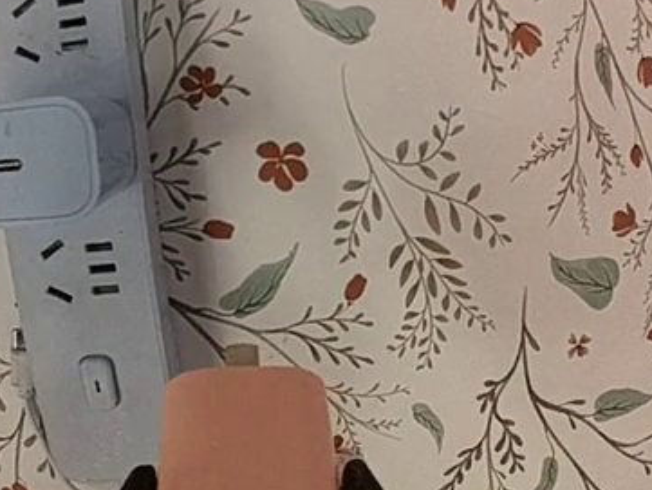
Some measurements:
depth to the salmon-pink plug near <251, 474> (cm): 8.1
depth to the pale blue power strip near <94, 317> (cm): 17.0
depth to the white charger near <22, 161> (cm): 11.8
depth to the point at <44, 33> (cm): 15.0
